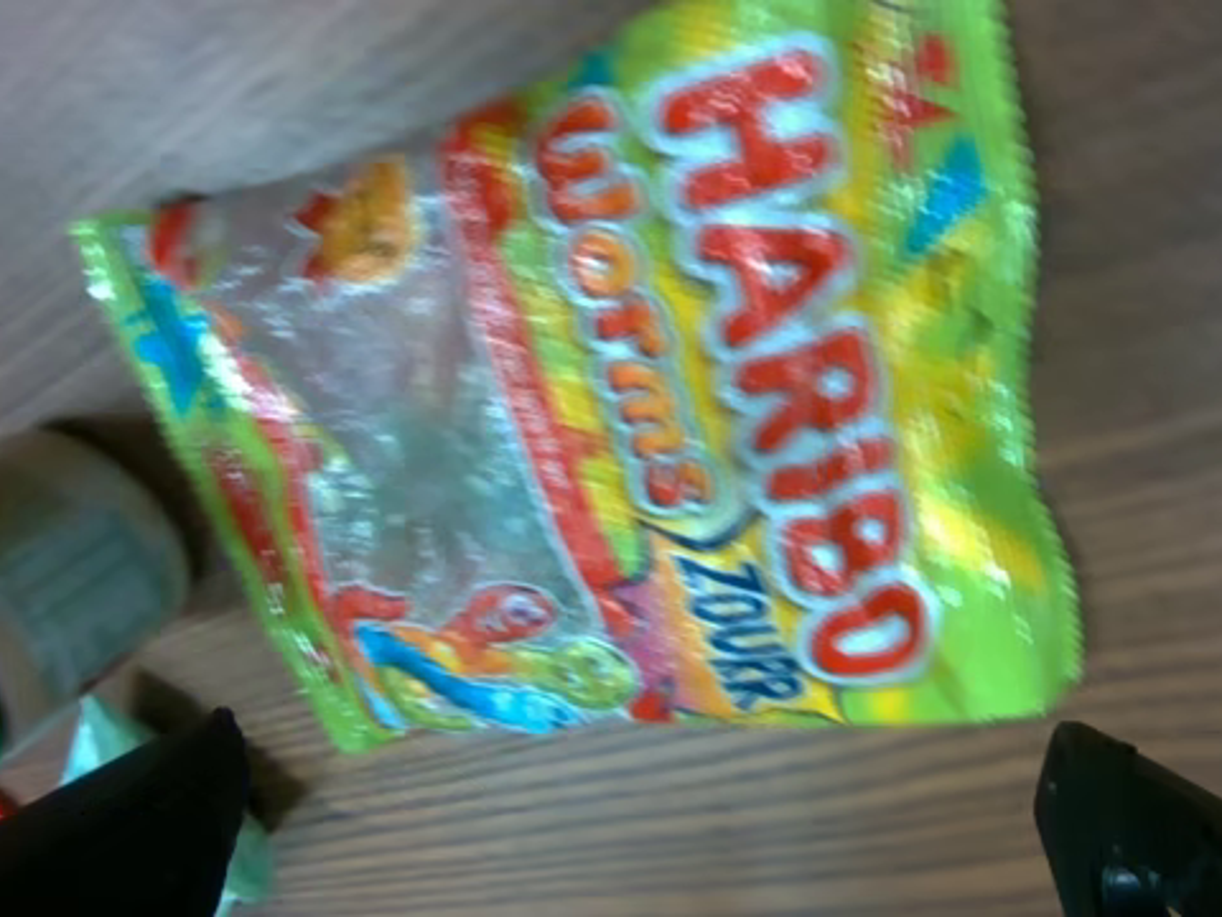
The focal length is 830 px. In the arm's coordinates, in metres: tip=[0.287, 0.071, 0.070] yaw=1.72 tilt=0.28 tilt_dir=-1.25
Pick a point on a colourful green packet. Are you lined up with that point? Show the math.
Colourful green packet: pixel (584, 370)
Spot straight below the gripper: (730, 521)
Gap right in the image ≈ -0.025 m
Gap up in the image ≈ 0.025 m
Image right, in the arm's axes = (cos(yaw), sin(yaw)) = (cos(1.72), sin(1.72)) = (-0.149, 0.989)
Image up, in the arm's axes = (-sin(yaw), cos(yaw)) = (-0.989, -0.149)
Move = gap right × image right + gap up × image up = -0.025 × (-0.149, 0.989) + 0.025 × (-0.989, -0.149) = (-0.021, -0.028) m
New position = tip + move = (0.287, 0.071) + (-0.021, -0.028) = (0.266, 0.043) m
Distance to move = √((-0.021)² + (-0.028)²) = 0.035 m
Lined up (within 0.02 m)? 0.035 ≥ 0.02, so no
